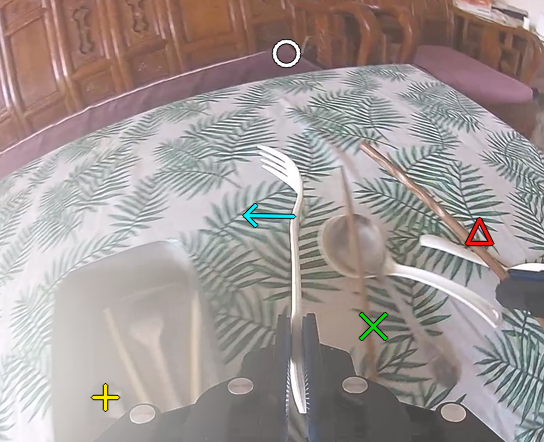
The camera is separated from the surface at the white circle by 1.03 metres.
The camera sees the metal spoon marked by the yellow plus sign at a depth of 0.19 metres.
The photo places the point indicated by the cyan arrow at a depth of 0.32 metres.
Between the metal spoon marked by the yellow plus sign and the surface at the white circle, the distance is 1.14 metres.
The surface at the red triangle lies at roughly 0.27 metres from the camera.
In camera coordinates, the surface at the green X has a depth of 0.22 metres.
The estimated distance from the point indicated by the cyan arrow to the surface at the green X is 0.17 metres.
